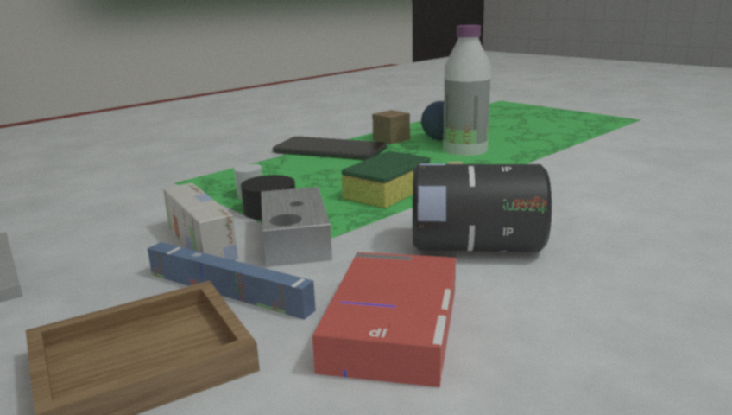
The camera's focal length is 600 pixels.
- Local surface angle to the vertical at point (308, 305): 0°
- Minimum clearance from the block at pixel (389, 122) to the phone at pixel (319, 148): 1.7 cm
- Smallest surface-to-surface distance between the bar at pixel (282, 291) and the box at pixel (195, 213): 1.6 cm
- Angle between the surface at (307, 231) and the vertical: 1°
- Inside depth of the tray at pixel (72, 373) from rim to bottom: 1.2 cm
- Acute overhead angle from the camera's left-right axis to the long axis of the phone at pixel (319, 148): 22°
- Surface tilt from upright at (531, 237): 20°
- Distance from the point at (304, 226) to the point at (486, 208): 14.8 cm
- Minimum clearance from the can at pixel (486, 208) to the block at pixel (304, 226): 6.8 cm
